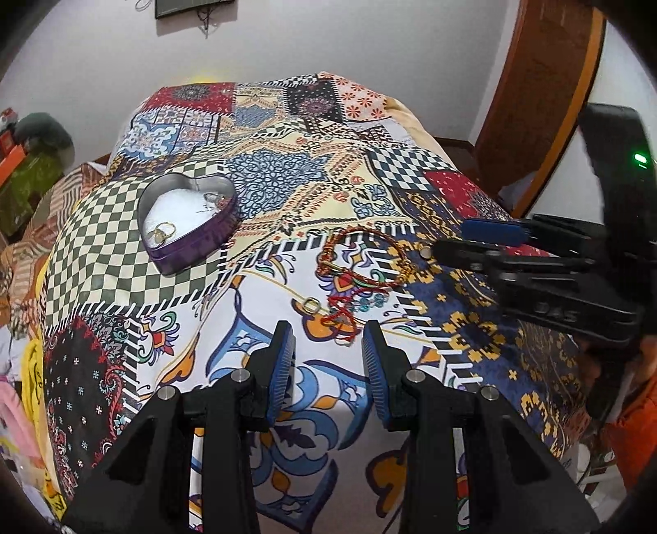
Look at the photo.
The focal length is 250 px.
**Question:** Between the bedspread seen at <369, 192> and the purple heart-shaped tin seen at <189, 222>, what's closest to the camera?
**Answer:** The purple heart-shaped tin.

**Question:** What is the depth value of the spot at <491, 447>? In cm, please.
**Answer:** 4.2 cm.

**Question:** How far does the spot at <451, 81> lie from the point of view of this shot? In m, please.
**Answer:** 1.317 m.

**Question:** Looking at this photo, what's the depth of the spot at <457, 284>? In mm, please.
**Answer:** 168 mm.

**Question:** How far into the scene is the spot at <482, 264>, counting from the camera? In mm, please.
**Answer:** 128 mm.

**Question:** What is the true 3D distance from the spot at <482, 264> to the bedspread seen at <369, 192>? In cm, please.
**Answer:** 13.8 cm.

